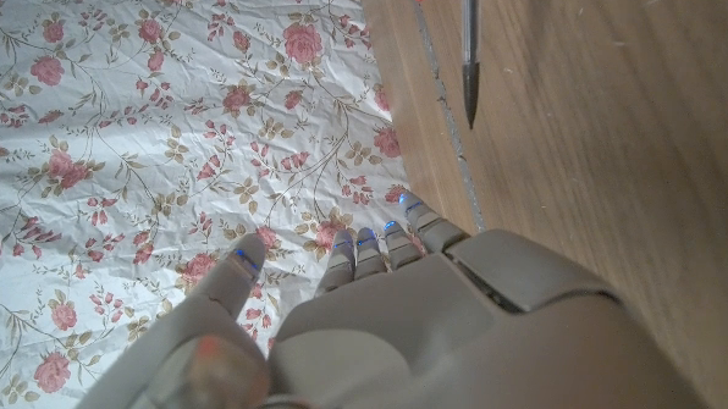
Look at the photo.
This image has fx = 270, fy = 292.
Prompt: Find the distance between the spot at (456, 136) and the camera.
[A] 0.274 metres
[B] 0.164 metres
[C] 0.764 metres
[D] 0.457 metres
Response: A

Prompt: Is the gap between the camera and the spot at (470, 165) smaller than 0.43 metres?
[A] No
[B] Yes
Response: B

